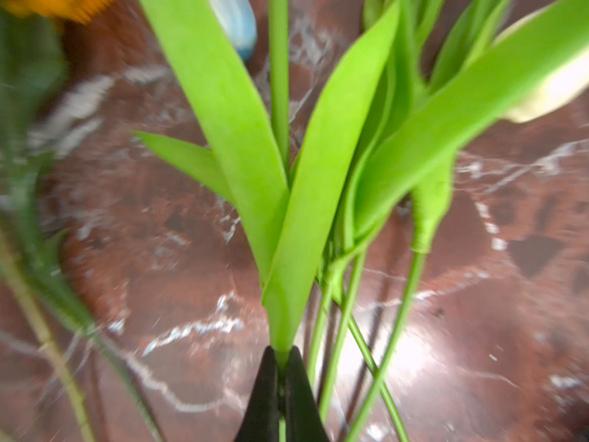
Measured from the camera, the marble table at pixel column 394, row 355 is 5.6in away.
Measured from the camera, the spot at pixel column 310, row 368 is 5.4in away.
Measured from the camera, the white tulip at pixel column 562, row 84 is 3.5in away.
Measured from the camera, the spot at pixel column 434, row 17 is 4.4in away.
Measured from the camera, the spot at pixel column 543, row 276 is 5.6in away.
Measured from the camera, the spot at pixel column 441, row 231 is 5.2in away.
